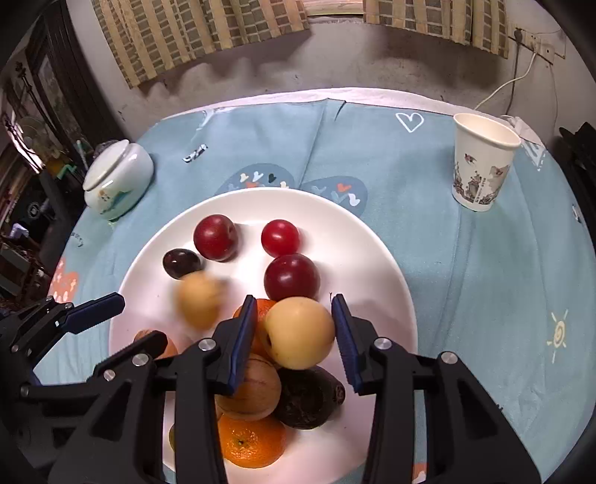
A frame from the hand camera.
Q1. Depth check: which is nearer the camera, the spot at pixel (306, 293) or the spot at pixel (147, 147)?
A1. spot at pixel (306, 293)

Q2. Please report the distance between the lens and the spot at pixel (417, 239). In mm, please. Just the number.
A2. 178

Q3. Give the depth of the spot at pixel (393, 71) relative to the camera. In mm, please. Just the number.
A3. 582

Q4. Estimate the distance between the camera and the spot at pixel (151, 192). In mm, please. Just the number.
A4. 294

